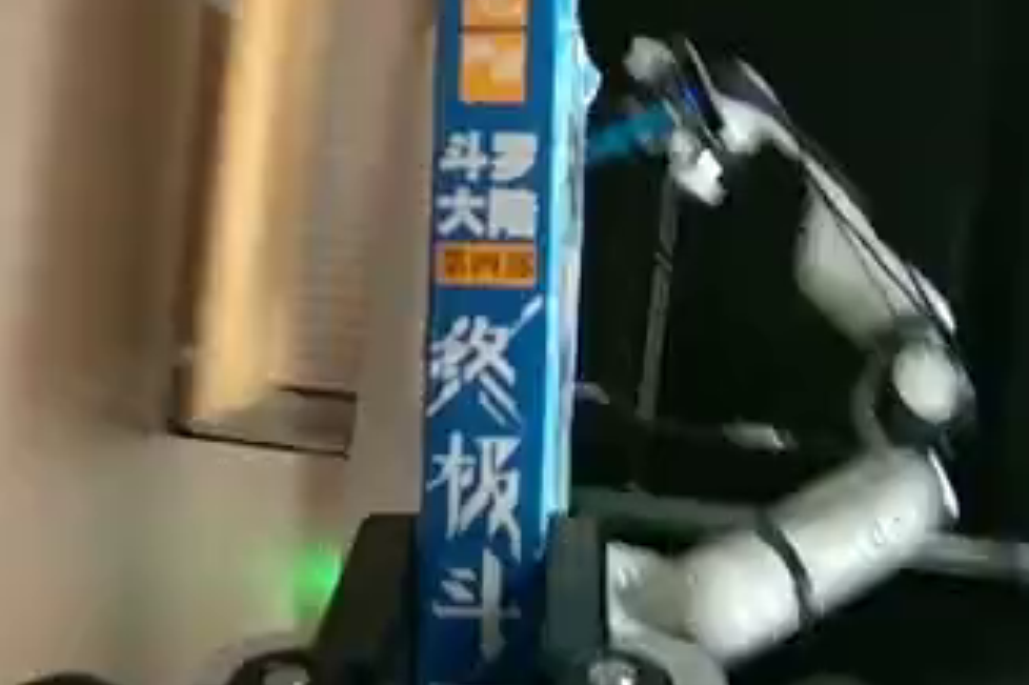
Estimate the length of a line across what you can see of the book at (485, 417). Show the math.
Real size: about 1.6 cm
Endpoints: (423, 415), (568, 420)
Apparent size = sqrt((568 - 423)^2 + (420 - 415)^2) = 145 px
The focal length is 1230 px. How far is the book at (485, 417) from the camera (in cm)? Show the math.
Distance from the camera = focal length * real size / apparent size = 1230 * 1.6 / 145 = 13.6 cm
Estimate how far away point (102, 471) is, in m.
0.573
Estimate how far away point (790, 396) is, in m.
1.839
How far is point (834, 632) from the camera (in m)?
1.774
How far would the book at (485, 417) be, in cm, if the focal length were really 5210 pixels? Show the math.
Distance from the camera = focal length * real size / apparent size = 5210 * 1.6 / 145 = 57.5 cm
